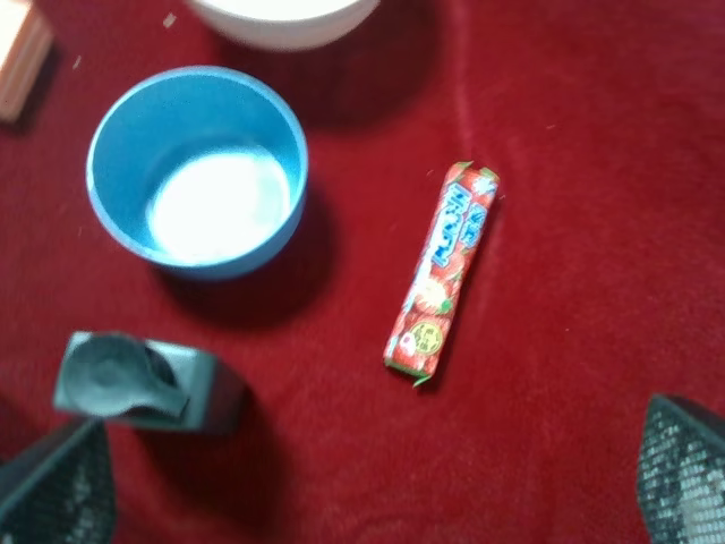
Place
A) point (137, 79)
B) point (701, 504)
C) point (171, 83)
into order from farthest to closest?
point (137, 79)
point (171, 83)
point (701, 504)

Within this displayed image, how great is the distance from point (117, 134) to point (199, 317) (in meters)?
0.112

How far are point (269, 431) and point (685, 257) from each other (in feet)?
0.876

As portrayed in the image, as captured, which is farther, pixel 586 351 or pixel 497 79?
pixel 497 79

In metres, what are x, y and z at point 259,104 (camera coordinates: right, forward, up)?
(-0.059, 0.390, 0.094)

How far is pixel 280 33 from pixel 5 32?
0.170 m

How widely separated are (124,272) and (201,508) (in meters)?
0.142

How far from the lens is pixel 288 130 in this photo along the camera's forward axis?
1.252 feet

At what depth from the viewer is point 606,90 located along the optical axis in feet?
1.471

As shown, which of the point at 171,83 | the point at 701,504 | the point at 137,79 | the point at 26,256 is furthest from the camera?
the point at 137,79

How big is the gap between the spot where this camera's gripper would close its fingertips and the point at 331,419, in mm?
274

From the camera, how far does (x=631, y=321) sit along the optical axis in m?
0.407

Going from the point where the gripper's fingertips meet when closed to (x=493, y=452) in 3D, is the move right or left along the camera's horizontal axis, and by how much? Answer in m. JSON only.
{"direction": "right", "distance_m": 0.069}

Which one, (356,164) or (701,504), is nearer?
(701,504)

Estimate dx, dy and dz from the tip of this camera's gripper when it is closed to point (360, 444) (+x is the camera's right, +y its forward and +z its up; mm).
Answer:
(-5, 265, -66)

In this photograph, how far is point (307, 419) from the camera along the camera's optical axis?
0.388 m

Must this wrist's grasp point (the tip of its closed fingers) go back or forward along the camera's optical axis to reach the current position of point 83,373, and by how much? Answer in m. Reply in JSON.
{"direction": "forward", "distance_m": 0.137}

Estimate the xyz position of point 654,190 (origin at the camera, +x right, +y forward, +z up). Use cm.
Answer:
(17.8, 43.0, 5.0)

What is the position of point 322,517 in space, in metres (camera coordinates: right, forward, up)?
(-0.023, 0.375, -0.133)

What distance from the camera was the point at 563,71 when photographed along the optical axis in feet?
1.482

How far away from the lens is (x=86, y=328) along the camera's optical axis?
1.310 feet

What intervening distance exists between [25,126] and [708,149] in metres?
0.427

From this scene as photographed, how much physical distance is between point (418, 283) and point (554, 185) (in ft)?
0.370

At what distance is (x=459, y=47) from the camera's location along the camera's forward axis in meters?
0.456

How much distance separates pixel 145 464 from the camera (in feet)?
1.248

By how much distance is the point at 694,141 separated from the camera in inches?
17.30

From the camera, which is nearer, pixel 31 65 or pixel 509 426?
pixel 509 426
